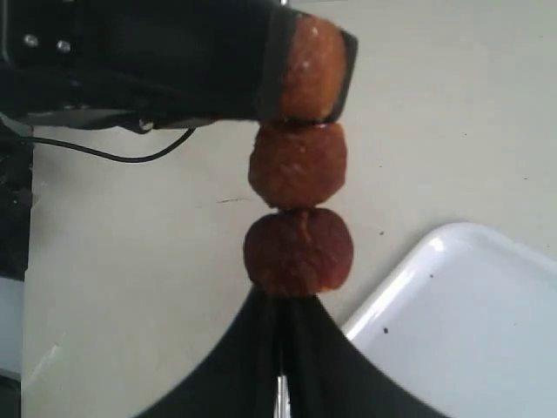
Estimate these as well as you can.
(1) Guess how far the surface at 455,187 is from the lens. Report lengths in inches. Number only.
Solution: 12.8
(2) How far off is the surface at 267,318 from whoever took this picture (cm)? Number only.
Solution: 9.4
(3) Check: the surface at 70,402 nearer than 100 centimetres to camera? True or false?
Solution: true
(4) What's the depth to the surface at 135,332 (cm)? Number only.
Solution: 46.1
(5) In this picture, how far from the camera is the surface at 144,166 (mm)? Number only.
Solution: 733
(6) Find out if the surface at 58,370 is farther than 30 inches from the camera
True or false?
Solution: false
